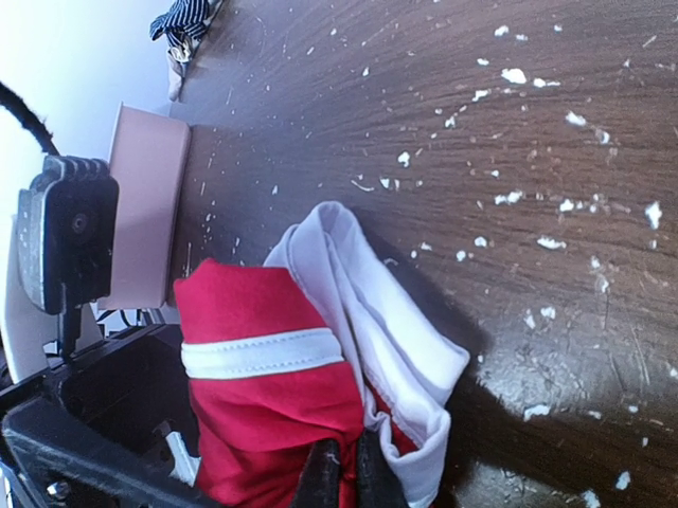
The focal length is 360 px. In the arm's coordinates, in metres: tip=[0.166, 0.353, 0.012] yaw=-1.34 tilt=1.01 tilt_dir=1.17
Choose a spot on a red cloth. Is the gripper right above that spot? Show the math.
Red cloth: pixel (262, 422)
Where the gripper would land: (349, 444)
Error right in the image ≈ -0.007 m
Error up in the image ≈ 0.009 m
Image right, in the arm's axes = (cos(yaw), sin(yaw)) = (cos(-1.34), sin(-1.34)) = (0.229, -0.973)
Image up, in the arm's axes = (-sin(yaw), cos(yaw)) = (0.973, 0.229)
Move = error right · image right + error up · image up = -0.007 · (0.229, -0.973) + 0.009 · (0.973, 0.229) = (0.007, 0.009) m
Goal = tip + move = (0.166, 0.353) + (0.007, 0.009) = (0.173, 0.362) m
Distance to move = √(0.007² + 0.009²) = 0.011 m
Lined up (within 0.02 m)? 0.011 < 0.02, so yes
